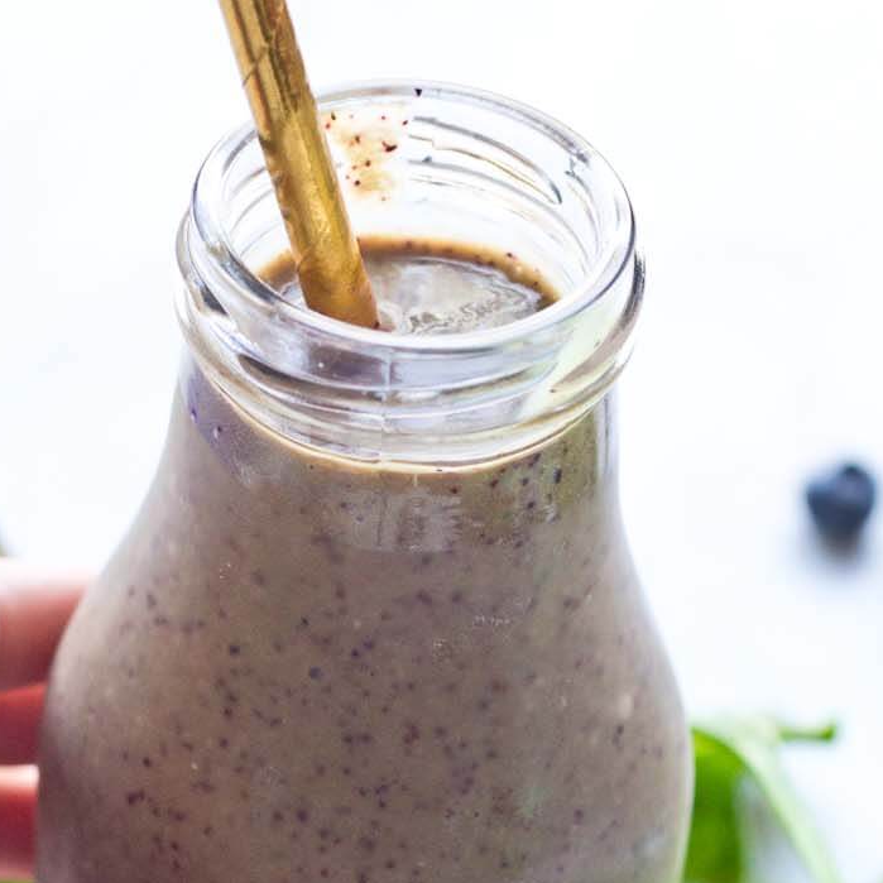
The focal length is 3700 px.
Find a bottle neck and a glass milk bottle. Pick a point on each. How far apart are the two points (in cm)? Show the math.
Bottle neck: at (426, 206), depth ≈ 37.6 cm
Glass milk bottle: at (369, 700), depth ≈ 36.6 cm
Offset in the image plane ≈ 5.1 cm
Depth offset = 37.6 − 36.6 = 1.0 cm
Straight-line distance = √(offset in the image plane² + depth offset²) = √(5.1² + 1.0²) = 5.2 cm
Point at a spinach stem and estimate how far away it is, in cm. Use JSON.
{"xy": [810, 852], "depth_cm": 50.8}
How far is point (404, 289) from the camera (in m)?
0.371
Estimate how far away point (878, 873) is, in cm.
53.3
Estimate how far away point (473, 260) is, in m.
0.374
